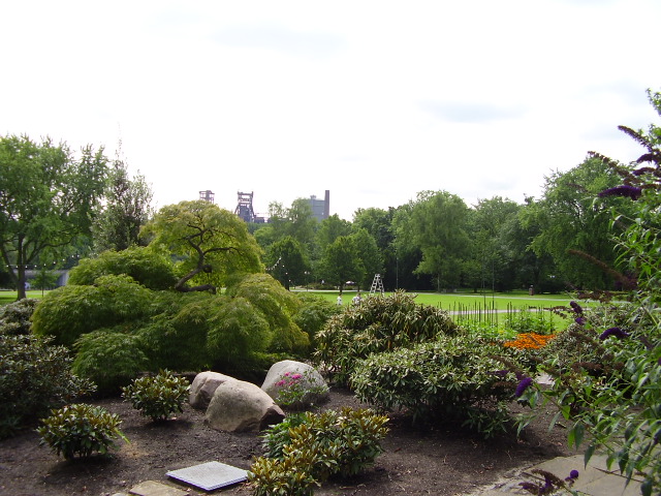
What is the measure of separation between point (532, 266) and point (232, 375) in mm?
47857

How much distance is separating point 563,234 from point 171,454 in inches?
1496

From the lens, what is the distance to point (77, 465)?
4684 millimetres

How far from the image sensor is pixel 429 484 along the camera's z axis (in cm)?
427

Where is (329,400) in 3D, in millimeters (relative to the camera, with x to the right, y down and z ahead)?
(-7, 2044, 7023)

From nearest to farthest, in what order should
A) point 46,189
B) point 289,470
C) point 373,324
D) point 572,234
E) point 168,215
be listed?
point 289,470 < point 373,324 < point 168,215 < point 46,189 < point 572,234

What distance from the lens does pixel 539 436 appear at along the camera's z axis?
5.51 meters

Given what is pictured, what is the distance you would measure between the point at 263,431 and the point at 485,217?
199ft

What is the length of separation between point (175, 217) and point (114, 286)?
165 centimetres

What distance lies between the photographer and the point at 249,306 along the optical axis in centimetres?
746

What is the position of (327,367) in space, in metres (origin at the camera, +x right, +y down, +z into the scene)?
(-0.04, 1.88, 8.26)

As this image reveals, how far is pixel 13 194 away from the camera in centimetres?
2802

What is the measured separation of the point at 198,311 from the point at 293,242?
1414 inches

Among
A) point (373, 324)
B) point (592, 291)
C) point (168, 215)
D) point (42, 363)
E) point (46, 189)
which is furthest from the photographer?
point (46, 189)

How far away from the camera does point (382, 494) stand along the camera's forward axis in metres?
4.08

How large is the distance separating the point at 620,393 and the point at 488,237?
5568 cm

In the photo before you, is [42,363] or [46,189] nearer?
[42,363]

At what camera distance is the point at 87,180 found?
99.2 ft

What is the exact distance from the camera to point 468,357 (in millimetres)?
5637

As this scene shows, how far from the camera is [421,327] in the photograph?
24.5ft

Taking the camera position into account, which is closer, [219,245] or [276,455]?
[276,455]

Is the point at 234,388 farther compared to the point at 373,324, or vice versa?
the point at 373,324

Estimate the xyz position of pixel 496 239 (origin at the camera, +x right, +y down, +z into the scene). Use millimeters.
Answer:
(17365, -920, 54844)
